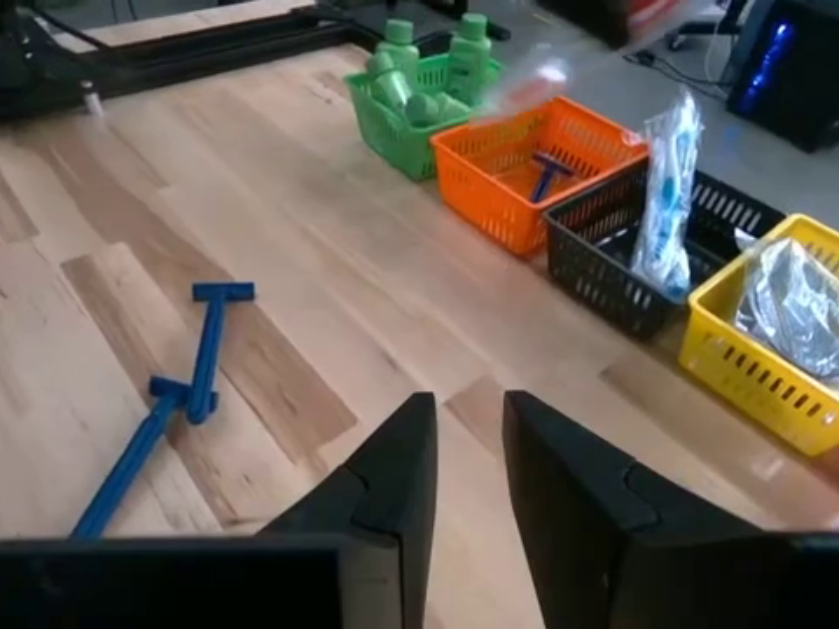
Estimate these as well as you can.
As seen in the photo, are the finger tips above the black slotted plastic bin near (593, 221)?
No.
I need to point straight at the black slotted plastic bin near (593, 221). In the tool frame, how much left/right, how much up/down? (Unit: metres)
The gripper should go 0.117 metres right and 0.029 metres down.
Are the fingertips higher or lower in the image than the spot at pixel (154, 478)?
In the image, the fingertips appear higher than the spot at pixel (154, 478).
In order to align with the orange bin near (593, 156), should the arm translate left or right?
Right, no doubt.
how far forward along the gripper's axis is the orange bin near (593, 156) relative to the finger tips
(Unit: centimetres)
41.2 centimetres along the approach axis.
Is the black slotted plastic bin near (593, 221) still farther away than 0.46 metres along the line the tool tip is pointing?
No.
